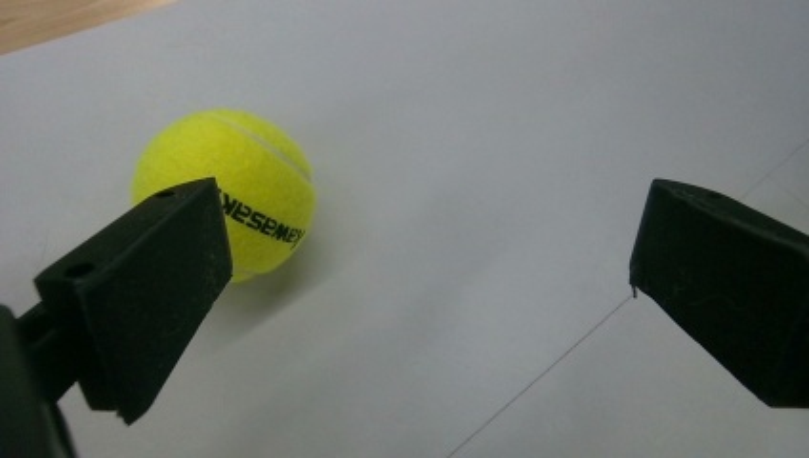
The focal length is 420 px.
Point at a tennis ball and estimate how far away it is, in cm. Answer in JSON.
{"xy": [224, 145], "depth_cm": 13.6}
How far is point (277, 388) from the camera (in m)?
0.160
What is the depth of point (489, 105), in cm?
24.1
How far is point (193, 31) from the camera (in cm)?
24.5
